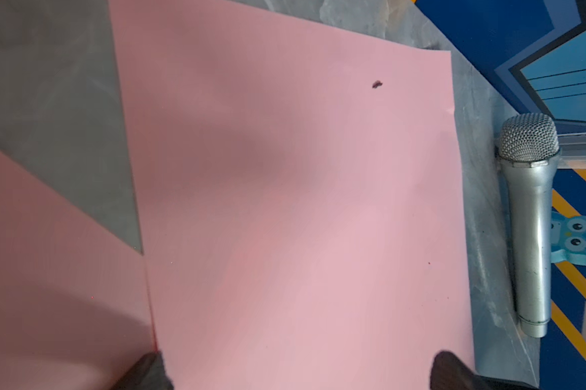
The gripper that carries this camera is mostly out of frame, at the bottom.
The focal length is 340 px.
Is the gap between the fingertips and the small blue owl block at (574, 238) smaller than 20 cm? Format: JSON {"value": false}
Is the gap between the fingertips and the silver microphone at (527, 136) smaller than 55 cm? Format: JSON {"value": true}
